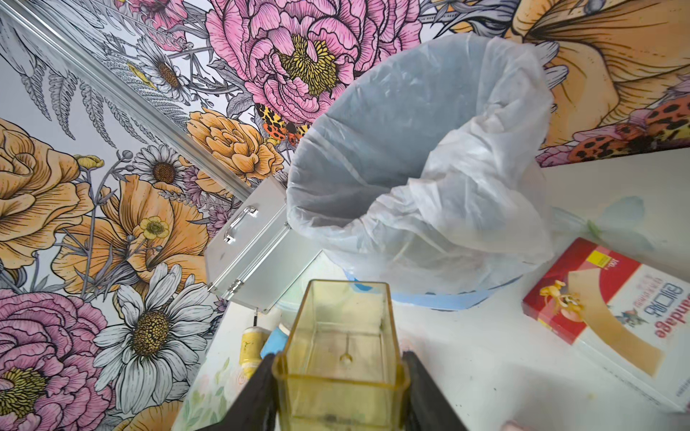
Does pixel (263, 165) lie farther from the camera than pixel (624, 139)? Reply YES or NO.
YES
Find the depth of pixel (501, 379).
Roughly 0.306m from the viewpoint.
Give the depth of pixel (409, 315) relative to the camera.
Somewhere near 0.408m.
What depth does the camera see pixel (567, 105) at?
Maybe 0.327m.
Depth estimate for pixel (62, 410), please.
0.489m or so.
How far is pixel (624, 139) away from pixel (501, 379)?
Roughly 0.356m.
Does pixel (161, 63) lie beyond 0.8m of the camera? Reply YES or NO.
NO
In three-dimensional space, how far apart are pixel (567, 105) and pixel (161, 63)?
About 0.694m apart.
